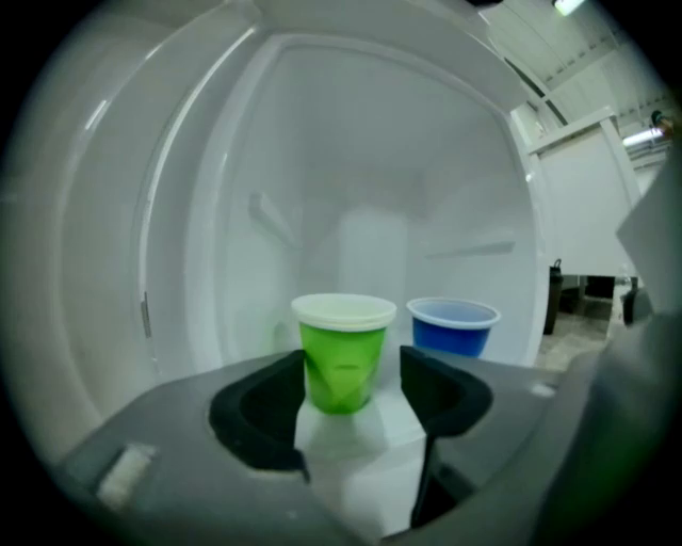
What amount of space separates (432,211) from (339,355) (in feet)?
0.753

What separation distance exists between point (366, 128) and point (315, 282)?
0.201 metres

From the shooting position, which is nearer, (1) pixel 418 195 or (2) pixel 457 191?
(2) pixel 457 191

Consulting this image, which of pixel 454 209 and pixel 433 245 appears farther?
pixel 433 245

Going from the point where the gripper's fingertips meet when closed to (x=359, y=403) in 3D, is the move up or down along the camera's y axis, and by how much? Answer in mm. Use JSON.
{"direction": "down", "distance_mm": 42}

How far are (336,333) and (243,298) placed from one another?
0.163ft

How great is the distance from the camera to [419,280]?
0.230 meters

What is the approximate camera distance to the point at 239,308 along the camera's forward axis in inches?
2.58

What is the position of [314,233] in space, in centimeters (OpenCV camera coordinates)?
(-4.0, -5.0, 20.4)

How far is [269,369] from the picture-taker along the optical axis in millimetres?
72

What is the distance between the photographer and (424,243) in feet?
0.746

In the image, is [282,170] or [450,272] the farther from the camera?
[450,272]

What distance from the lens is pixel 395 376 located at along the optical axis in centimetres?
13.5

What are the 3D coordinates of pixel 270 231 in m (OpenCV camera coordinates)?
(-0.051, -0.026, 0.101)

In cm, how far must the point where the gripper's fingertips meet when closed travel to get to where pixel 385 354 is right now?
9.1

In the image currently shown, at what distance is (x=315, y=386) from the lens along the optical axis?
0.300 feet

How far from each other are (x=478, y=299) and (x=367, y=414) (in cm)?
16.1

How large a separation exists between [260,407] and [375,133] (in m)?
0.265

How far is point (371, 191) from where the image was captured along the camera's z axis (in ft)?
0.714

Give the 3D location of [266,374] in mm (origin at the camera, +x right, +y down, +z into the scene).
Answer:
(-39, 51, 67)

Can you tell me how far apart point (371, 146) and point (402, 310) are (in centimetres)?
23.5

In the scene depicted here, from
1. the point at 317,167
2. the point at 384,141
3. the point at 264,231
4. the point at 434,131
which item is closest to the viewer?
the point at 264,231

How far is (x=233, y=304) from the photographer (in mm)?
61

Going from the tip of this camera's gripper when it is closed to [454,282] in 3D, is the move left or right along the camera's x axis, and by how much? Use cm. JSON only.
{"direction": "right", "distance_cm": 13.0}

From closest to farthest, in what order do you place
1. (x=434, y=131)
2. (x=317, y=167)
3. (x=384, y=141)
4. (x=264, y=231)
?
(x=264, y=231) → (x=434, y=131) → (x=384, y=141) → (x=317, y=167)

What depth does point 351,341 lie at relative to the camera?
0.255ft

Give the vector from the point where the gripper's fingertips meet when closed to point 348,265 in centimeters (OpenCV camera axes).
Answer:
(-0.4, -6.1, 10.3)
